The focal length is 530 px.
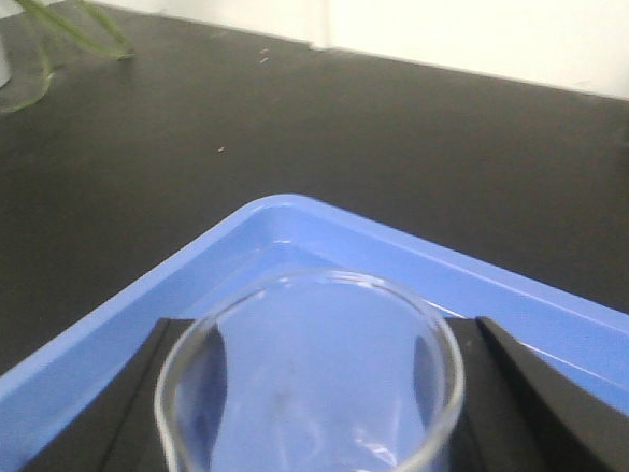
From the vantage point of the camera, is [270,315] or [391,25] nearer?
[270,315]

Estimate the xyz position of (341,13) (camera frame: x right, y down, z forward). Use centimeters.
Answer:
(3.7, -30.7, 72.1)

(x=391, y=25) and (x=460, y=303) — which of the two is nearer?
(x=460, y=303)

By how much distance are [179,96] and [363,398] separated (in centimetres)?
62.1

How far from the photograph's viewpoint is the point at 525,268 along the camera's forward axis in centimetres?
36.3

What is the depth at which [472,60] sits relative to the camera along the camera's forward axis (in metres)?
0.63

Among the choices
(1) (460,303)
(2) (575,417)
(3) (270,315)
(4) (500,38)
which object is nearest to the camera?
(2) (575,417)

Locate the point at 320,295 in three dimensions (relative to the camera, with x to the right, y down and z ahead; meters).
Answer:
(0.002, 0.014, 0.123)

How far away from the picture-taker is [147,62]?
0.79 metres

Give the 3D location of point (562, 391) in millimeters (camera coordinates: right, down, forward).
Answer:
(39, 24, 84)

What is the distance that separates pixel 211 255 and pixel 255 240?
39 millimetres

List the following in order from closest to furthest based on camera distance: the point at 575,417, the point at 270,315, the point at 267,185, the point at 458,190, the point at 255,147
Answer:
the point at 575,417 < the point at 270,315 < the point at 458,190 < the point at 267,185 < the point at 255,147

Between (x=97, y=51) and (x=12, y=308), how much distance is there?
0.59m

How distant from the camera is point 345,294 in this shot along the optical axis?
0.12m

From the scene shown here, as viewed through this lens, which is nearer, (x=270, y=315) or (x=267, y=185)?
(x=270, y=315)

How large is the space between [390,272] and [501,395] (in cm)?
25.1

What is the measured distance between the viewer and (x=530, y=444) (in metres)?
0.08

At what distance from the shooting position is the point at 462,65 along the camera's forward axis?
0.64 m

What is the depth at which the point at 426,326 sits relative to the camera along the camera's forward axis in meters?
0.11

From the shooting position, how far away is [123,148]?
1.855ft

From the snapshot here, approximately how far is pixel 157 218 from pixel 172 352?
1.205 ft

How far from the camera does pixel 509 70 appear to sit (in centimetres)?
60.5

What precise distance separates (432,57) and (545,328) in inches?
18.08
